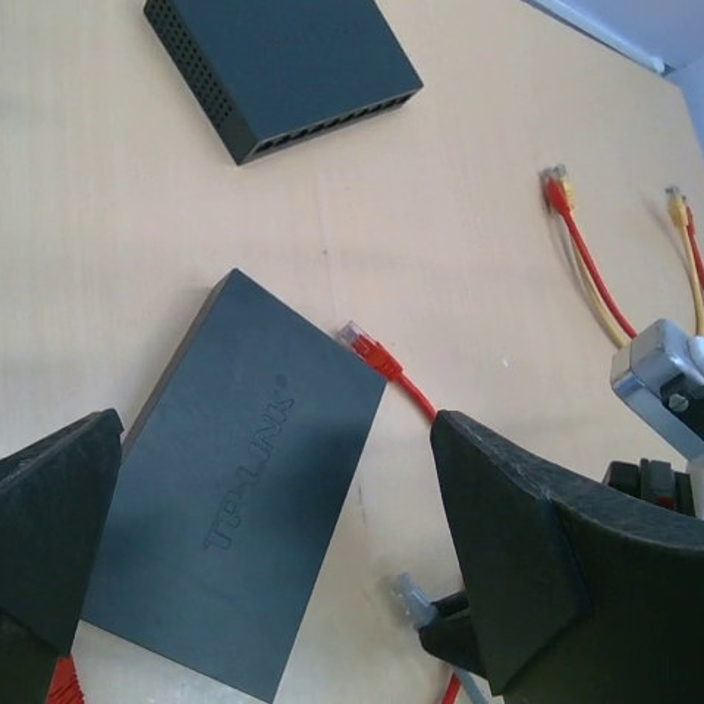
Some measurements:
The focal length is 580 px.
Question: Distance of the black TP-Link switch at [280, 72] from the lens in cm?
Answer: around 32.0 cm

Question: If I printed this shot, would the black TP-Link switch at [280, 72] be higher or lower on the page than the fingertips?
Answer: higher

